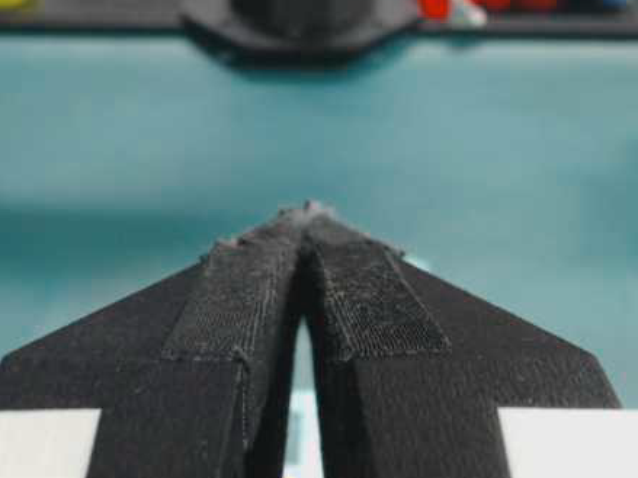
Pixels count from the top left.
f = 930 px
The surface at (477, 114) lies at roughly 624 mm from the camera.
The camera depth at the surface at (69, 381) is 67 mm.
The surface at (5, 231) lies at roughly 513 mm from the camera.
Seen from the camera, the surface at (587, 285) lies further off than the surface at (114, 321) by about 424 mm.
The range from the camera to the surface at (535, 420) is 64 mm.
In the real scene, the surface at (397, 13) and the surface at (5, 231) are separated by 342 mm, point to point.
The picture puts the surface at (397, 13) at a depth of 696 mm.
